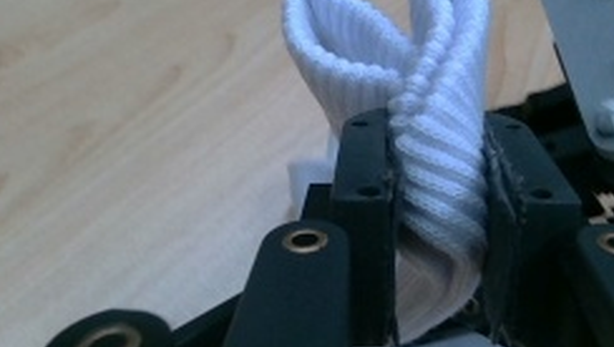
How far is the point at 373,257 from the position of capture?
78mm

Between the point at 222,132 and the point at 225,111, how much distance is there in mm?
11

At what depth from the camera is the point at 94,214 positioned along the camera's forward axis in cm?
21.4

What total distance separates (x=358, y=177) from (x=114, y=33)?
0.225 meters

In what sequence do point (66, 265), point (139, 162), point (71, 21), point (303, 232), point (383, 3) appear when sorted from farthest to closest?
1. point (383, 3)
2. point (71, 21)
3. point (139, 162)
4. point (66, 265)
5. point (303, 232)

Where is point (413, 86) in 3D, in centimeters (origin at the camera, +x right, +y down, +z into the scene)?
(2.0, -1.6, 9.7)

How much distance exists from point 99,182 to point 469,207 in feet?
0.557

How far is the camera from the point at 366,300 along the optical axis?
0.080 m

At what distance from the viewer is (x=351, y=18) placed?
133 mm

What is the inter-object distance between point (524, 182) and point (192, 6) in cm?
24.6

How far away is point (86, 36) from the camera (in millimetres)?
270

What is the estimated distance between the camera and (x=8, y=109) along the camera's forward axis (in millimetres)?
242

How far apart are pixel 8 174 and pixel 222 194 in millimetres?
80

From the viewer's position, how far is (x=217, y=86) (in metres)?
0.256

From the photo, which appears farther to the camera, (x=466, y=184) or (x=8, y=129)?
(x=8, y=129)

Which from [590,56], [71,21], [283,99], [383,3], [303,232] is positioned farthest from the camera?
[383,3]

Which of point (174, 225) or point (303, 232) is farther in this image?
point (174, 225)

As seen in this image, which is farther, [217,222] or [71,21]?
[71,21]

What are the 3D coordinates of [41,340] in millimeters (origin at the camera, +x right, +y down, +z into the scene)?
(-82, 52, 188)

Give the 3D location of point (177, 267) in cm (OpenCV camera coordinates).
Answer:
(-4.5, 3.3, 20.3)

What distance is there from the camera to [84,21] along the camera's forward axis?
276 mm

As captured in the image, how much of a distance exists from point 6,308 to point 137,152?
0.070 metres

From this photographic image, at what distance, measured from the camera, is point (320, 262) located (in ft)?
0.224
